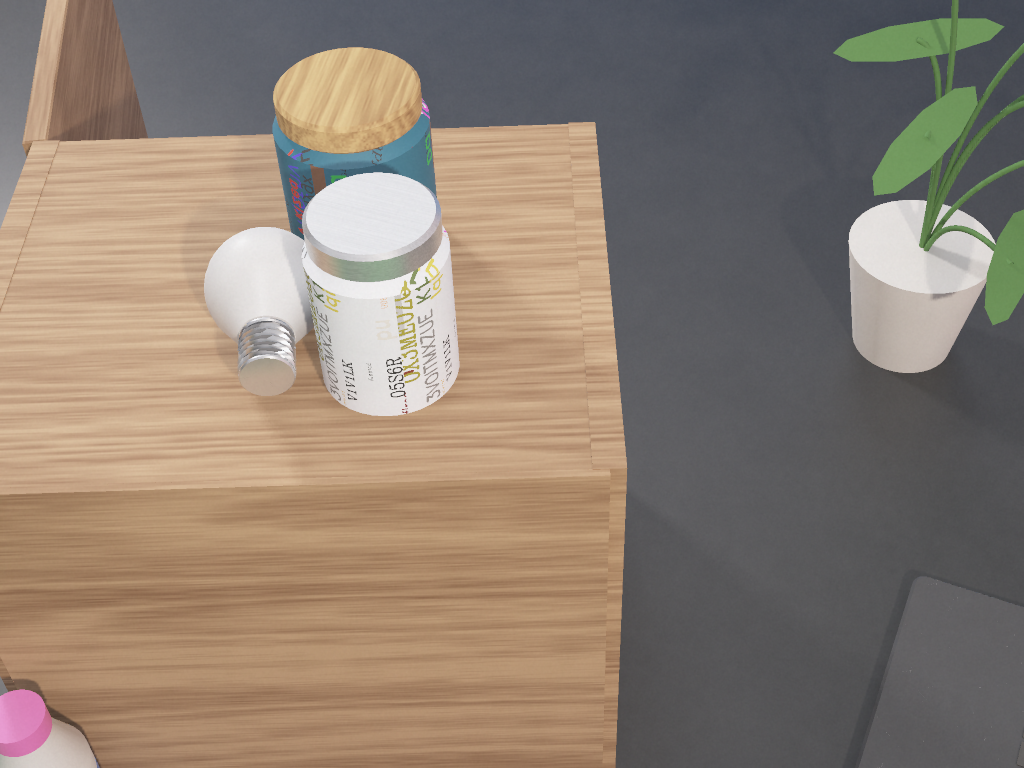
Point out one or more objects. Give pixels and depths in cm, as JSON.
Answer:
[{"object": "jar", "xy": [381, 293], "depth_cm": 58.7}]

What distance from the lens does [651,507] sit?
0.973m

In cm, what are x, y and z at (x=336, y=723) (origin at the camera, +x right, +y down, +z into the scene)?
(-9.3, 18.1, 75.8)

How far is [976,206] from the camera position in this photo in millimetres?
1187

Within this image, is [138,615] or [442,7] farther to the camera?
[442,7]

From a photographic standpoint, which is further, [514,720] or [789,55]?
[789,55]

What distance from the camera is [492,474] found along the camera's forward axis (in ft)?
2.031

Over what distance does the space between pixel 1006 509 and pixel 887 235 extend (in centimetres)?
21.1

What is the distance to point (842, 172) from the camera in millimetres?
1225

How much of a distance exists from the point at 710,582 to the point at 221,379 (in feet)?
1.297

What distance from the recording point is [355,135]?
64.2cm

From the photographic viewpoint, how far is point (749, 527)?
95.8 centimetres

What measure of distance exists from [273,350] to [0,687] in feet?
1.310

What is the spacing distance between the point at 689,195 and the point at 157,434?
0.672 meters

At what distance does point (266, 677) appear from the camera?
72.6 cm

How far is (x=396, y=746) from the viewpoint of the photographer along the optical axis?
77.6cm

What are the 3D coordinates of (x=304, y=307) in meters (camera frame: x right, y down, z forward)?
(-0.094, -0.035, 0.647)

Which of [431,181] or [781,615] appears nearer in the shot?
[431,181]
